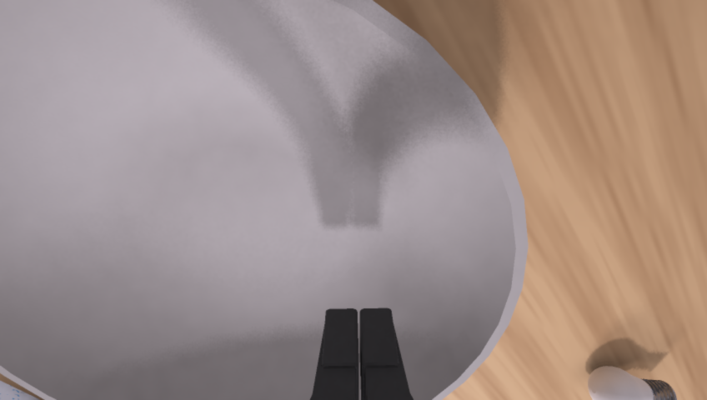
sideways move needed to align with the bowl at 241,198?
That's 3.9 cm to the left.

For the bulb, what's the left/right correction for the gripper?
Roughly 12.0 cm to the right for the bulb.

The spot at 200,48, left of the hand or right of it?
I'd say left.

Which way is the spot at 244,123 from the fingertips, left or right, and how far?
It's 3.4 cm to the left.

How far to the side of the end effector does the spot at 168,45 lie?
It comes to 4.5 cm to the left.

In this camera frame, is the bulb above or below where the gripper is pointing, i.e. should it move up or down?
Down.

